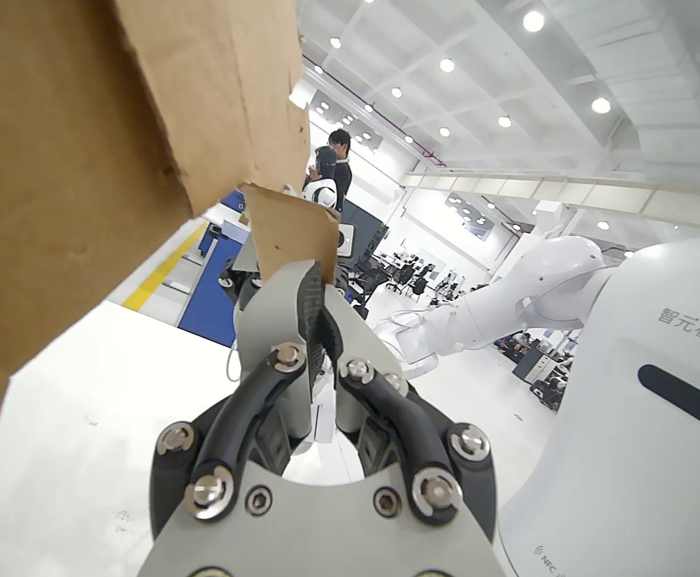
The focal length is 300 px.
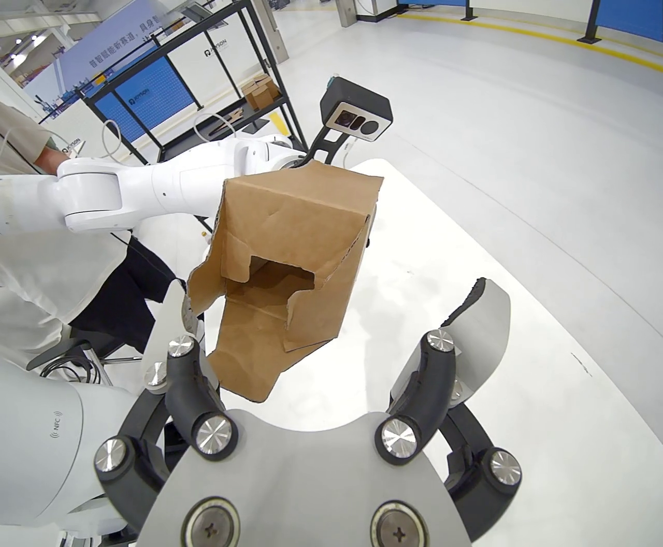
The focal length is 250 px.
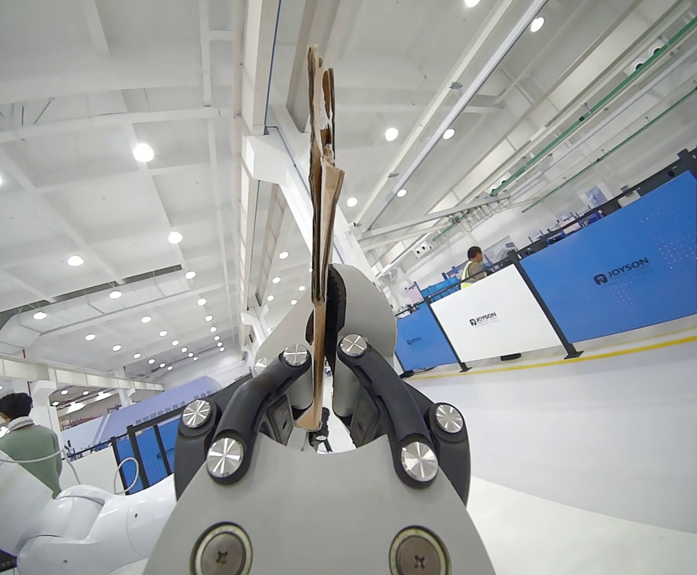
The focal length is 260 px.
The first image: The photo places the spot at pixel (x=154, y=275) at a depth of 2.180m.
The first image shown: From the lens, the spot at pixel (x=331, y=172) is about 2.428m away.
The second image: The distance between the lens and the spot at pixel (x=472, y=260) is 0.442m.
